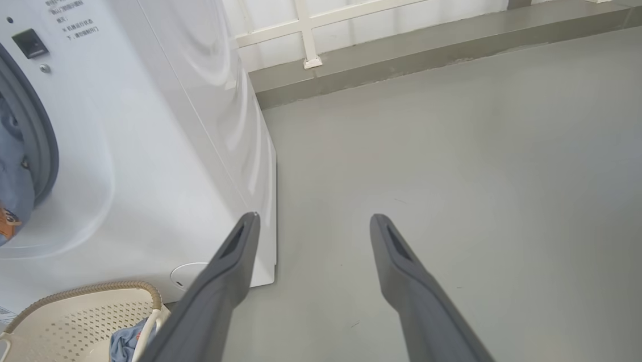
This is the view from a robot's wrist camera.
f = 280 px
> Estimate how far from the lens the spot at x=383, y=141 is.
The scene depth at the spot at x=383, y=141 is 74.7 cm.
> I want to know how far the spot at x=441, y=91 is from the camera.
The distance between the lens and the spot at x=441, y=91 is 86.6 cm.
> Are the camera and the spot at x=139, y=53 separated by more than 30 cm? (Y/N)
N.
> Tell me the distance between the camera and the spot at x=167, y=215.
The spot at x=167, y=215 appears at a camera distance of 35.0 cm.
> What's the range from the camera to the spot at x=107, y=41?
The estimated depth of the spot at x=107, y=41 from the camera is 21.4 cm.
